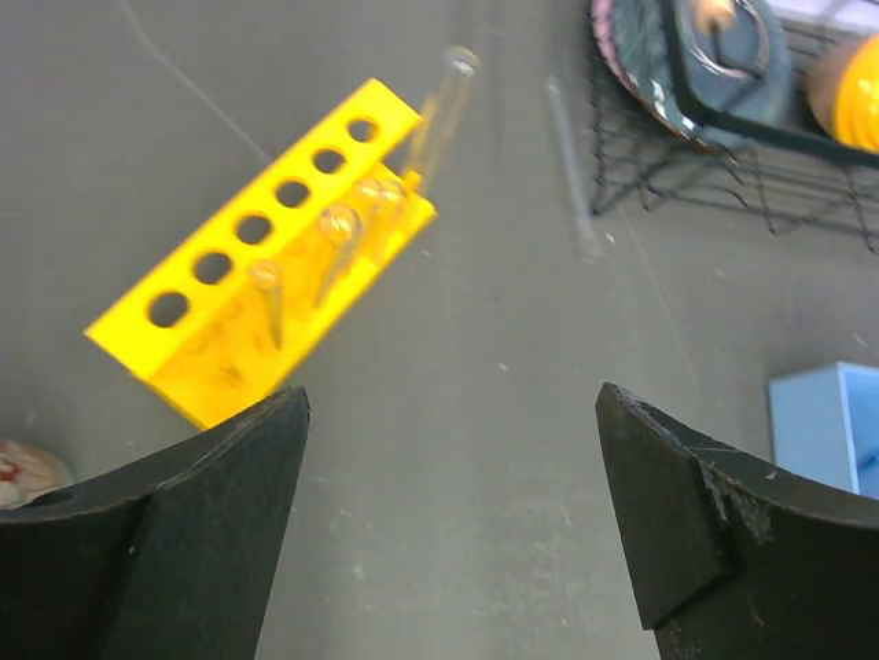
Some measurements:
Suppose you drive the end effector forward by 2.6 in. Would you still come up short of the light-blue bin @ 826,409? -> Yes.
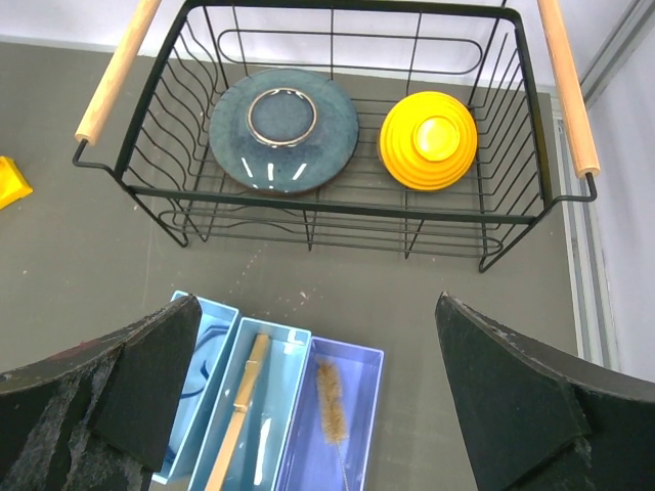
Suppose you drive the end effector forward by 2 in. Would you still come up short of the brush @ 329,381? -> Yes.
